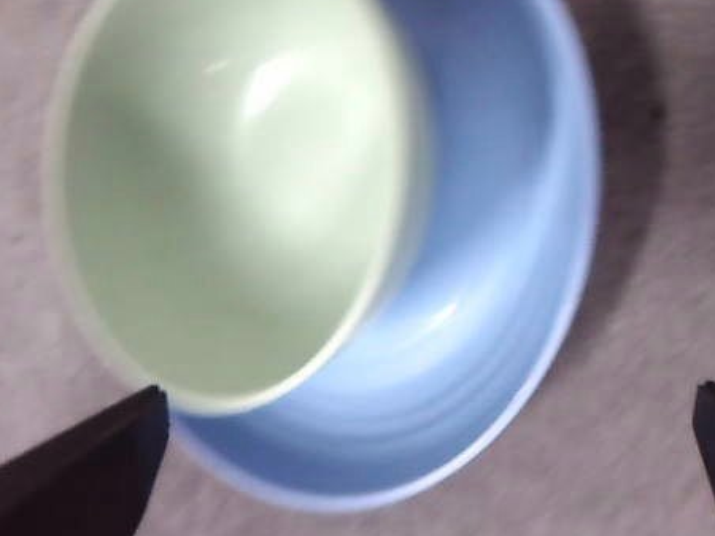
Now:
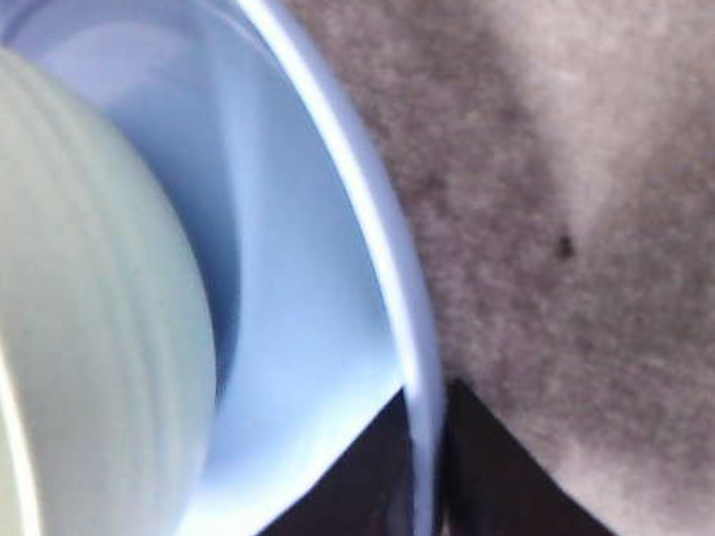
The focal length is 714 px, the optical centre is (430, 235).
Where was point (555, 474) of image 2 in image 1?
[637, 247]
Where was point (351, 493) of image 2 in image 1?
on the gripper
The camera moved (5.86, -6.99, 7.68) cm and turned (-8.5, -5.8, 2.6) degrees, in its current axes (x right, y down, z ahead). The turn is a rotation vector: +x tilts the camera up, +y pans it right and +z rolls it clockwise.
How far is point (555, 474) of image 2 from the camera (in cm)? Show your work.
Match in image 1: (637, 247)
Lens distortion: small
Corrected for the turn = (637, 247) rotated by (8.5, 5.8, -2.6) degrees = (718, 127)
Parallax in y = 127 - 474 = -347 px
Pixels from centre = 127 - 235 = -108 px
Depth = (focal length * move down - pixels from centre * move ahead) / parallax = (714 * (-6.99) - (-108) * 7.68) / (-347) = (-4990.86 - (-829.44)) / (-347) = -4161.42 / (-347) = 12.0 cm
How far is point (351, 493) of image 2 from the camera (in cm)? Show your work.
Match in image 1: it moves with the camera, so can't triangulate
Estimated depth ~ 8.5 cm
